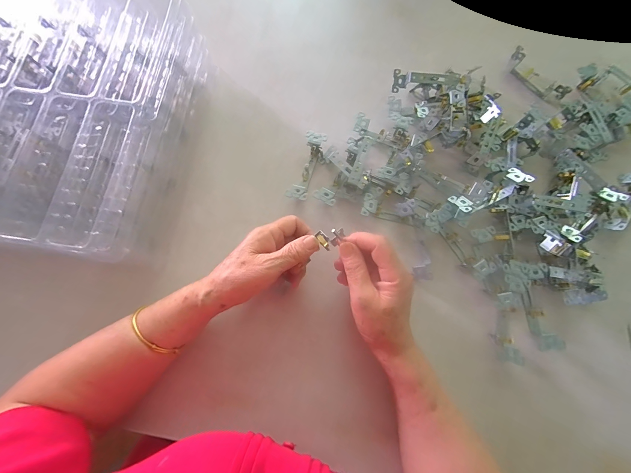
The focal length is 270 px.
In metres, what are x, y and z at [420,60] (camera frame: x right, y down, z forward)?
(0.179, -0.301, 0.456)

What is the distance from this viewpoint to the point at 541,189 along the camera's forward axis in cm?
38.8

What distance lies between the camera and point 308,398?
331mm

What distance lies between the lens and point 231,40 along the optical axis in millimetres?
452

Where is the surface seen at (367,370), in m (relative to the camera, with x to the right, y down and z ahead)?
(0.064, 0.163, 0.325)

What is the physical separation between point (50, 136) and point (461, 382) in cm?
59.0

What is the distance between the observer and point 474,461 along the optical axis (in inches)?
10.33

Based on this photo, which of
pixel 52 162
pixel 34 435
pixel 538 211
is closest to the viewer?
pixel 34 435

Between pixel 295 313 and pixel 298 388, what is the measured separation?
9.0cm

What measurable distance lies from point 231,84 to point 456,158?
37.5 centimetres

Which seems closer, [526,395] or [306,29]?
[526,395]

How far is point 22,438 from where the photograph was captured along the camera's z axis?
0.223 metres

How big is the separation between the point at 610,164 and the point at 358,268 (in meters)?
0.437

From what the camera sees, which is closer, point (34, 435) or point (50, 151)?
point (34, 435)

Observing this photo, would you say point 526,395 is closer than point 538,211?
Yes

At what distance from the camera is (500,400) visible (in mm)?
324

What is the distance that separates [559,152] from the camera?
0.389 meters

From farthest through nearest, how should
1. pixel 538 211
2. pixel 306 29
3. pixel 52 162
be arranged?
pixel 306 29 → pixel 538 211 → pixel 52 162

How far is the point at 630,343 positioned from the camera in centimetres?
35.2

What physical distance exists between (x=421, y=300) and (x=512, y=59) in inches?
16.61

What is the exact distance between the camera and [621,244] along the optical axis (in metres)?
0.388

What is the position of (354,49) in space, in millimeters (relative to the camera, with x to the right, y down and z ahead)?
(67, -318, 454)

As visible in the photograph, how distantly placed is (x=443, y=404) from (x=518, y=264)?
20.5cm
